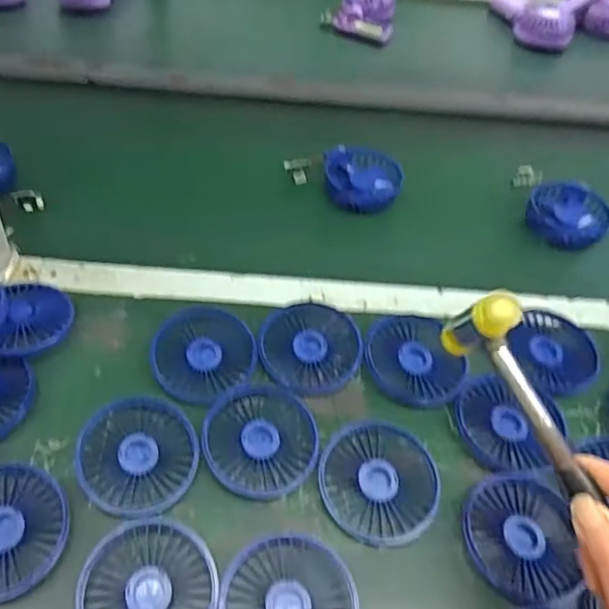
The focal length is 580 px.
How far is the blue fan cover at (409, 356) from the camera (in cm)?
50.8
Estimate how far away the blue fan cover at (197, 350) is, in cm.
50.0
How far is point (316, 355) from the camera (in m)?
0.50
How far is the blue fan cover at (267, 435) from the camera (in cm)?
45.5
